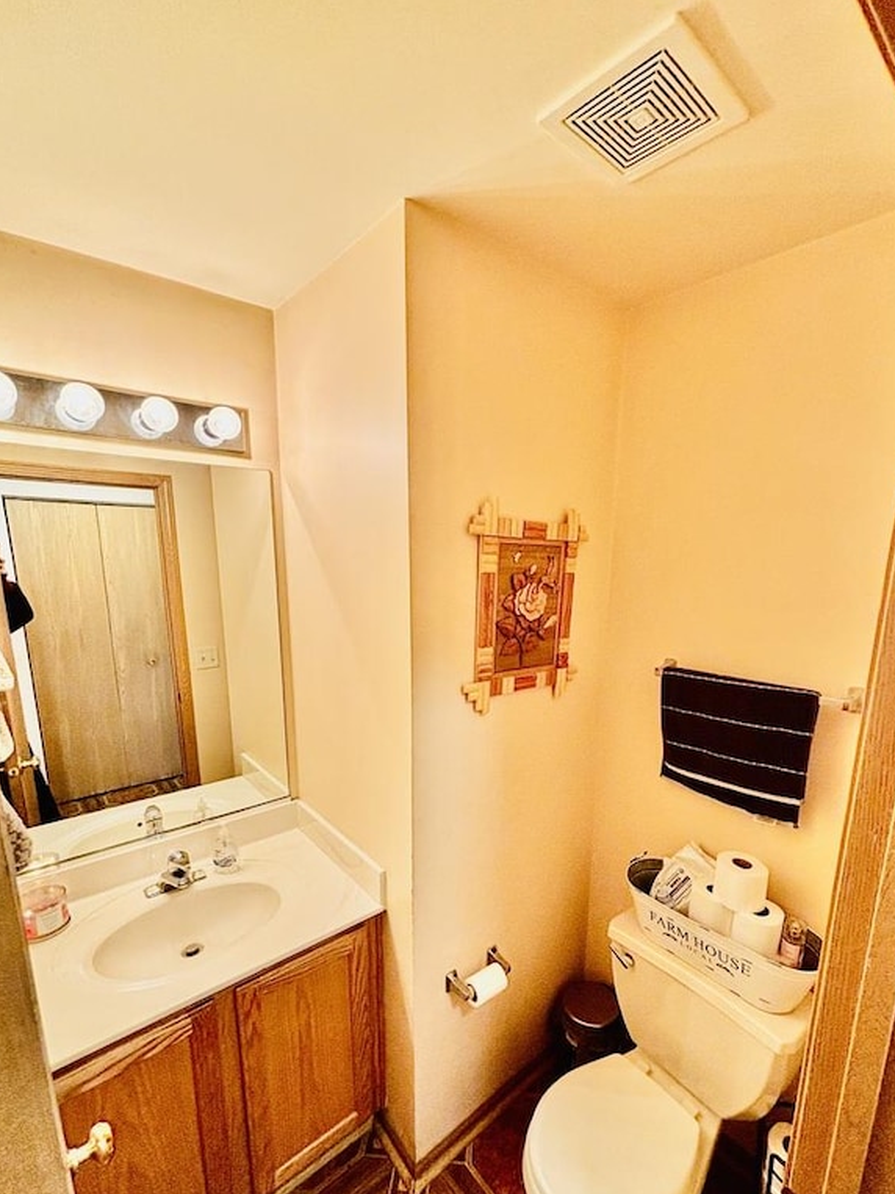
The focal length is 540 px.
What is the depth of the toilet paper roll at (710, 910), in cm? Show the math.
Edges: (710, 884), (710, 931)
Physical size ≈ 12.2 cm
Size in pixels = 931 - 884 = 47 px
Distance = focal length · physical size / size in pixels = 540 · 12.2 / 47 = 140.2 cm
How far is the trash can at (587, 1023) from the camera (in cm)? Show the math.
Edges: (576, 978), (600, 1058)
Physical size ≈ 27.6 cm
Size in pixels = √((600 - 576)² + (1058 - 978)²) = 84 px
Distance = focal length · physical size / size in pixels = 540 · 27.6 / 84 = 177.4 cm
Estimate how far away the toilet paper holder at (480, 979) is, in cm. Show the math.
Edges: (446, 993), (504, 958)
Physical size ≈ 19.0 cm
Size in pixels = √((504 - 446)² + (993 - 958)²) = 68 px
Distance = focal length · physical size / size in pixels = 540 · 19.0 / 68 = 150.9 cm
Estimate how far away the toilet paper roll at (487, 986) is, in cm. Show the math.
Edges: (467, 1002), (508, 977)
Physical size ≈ 13.6 cm
Size in pixels = √((508 - 467)² + (1002 - 977)²) = 48 px
Distance = focal length · physical size / size in pixels = 540 · 13.6 / 48 = 153.0 cm
